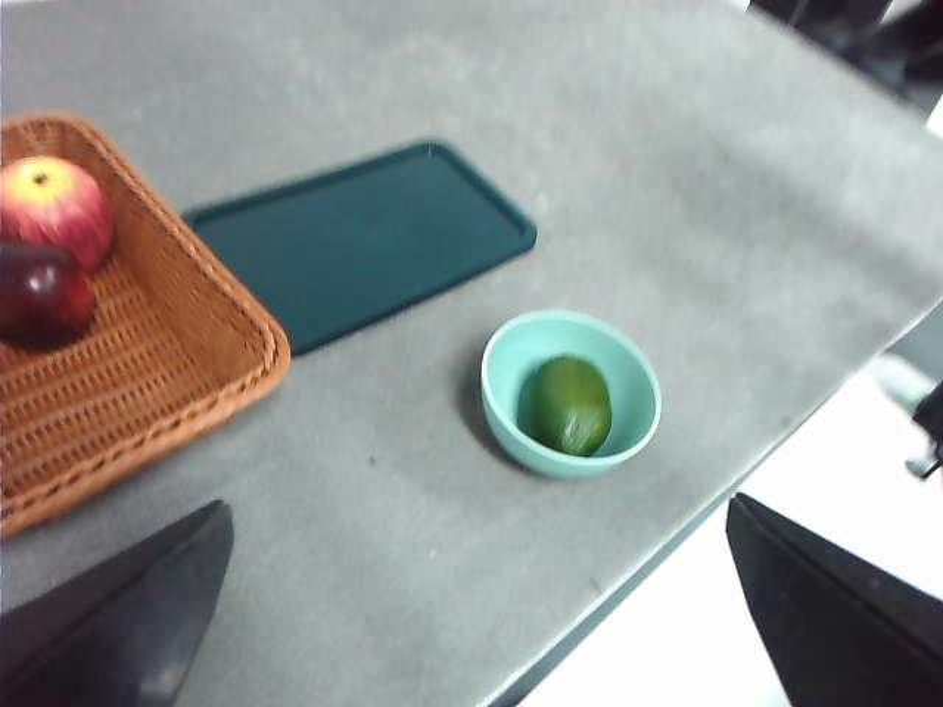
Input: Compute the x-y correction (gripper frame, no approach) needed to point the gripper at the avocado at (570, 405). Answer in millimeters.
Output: right 57 mm and down 113 mm
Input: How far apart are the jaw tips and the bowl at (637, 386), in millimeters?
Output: 354 mm
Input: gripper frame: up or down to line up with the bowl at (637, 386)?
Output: down
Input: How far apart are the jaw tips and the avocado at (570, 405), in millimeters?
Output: 318 mm
